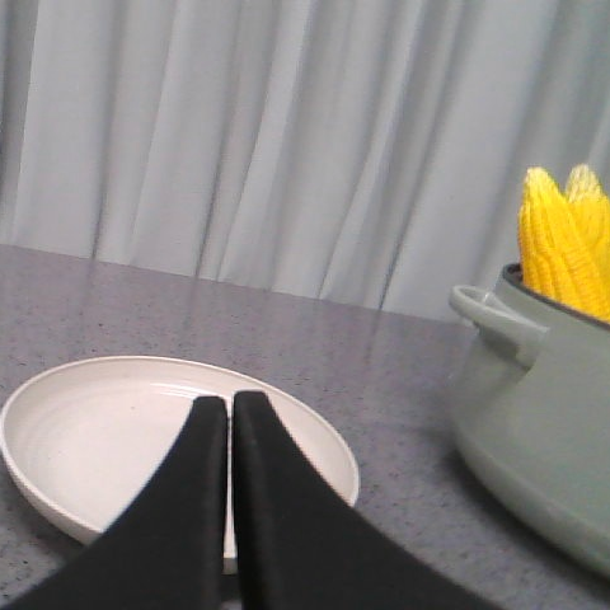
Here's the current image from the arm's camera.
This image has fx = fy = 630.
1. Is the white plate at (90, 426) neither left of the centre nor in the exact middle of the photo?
no
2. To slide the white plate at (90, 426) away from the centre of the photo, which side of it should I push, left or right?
right
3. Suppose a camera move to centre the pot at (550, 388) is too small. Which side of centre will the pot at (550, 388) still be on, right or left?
right
